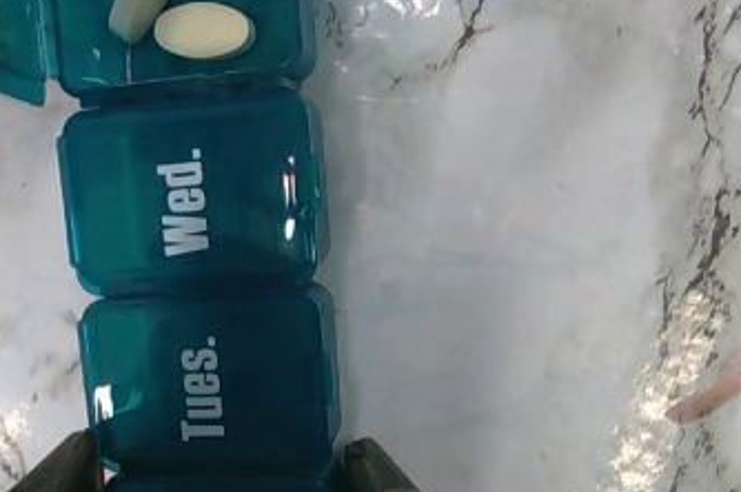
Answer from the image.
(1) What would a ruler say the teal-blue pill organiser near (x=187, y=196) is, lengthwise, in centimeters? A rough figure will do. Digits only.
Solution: 4
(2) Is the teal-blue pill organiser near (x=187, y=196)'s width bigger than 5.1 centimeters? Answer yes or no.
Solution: no
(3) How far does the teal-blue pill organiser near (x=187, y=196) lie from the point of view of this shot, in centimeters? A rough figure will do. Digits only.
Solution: 13
